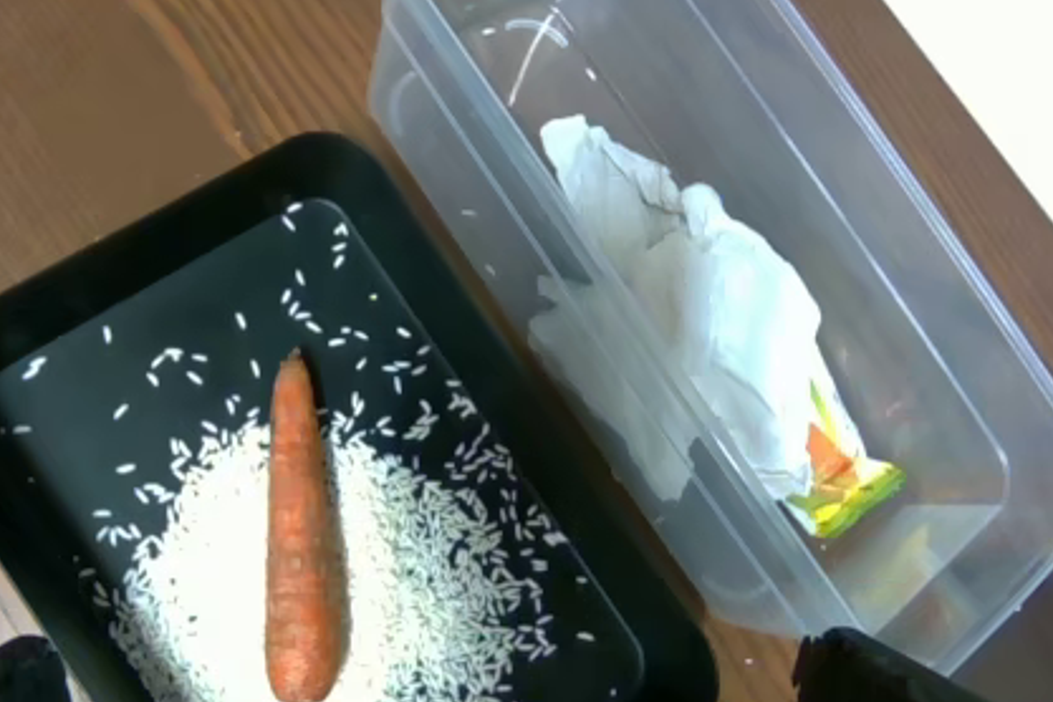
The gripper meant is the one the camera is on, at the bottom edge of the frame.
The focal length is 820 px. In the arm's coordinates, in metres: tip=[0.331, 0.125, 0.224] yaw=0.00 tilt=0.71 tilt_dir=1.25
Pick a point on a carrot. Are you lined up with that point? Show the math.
Carrot: pixel (301, 561)
Where the gripper would land if it went straight down: (273, 599)
Error right in the picture ≈ 0.009 m
Error up in the picture ≈ 0.013 m
Picture right, in the arm's axes = (cos(yaw), sin(yaw)) = (cos(0.00), sin(0.00)) = (1.000, 0.000)
Picture up, in the arm's axes = (-sin(yaw), cos(yaw)) = (0.000, 1.000)
Move = error right * picture right + error up * picture up = 0.009 * (1.000, 0.000) + 0.013 * (0.000, 1.000) = (0.009, 0.013) m
Target = tip + move = (0.331, 0.125) + (0.009, 0.013) = (0.340, 0.138) m
Length of the move = sqrt(0.009^2 + 0.013^2) = 0.016 m
Lined up (within 0.02 m)? 0.016 < 0.02, so yes
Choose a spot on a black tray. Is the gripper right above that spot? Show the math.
Black tray: pixel (26, 438)
Where the gripper would land if it went straight down: (273, 599)
Error right in the picture ≈ -0.091 m
Error up in the picture ≈ 0.057 m
Picture right, in the arm's axes = (cos(yaw), sin(yaw)) = (cos(0.00), sin(0.00)) = (1.000, 0.000)
Picture up, in the arm's axes = (-sin(yaw), cos(yaw)) = (0.000, 1.000)
Move = error right * picture right + error up * picture up = -0.091 * (1.000, 0.000) + 0.057 * (0.000, 1.000) = (-0.091, 0.057) m
Target = tip + move = (0.331, 0.125) + (-0.091, 0.057) = (0.240, 0.182) m
Length of the move = sqrt((-0.091)^2 + 0.057^2) = 0.107 m
Lined up (within 0.02 m)? 0.107 >= 0.02, so no
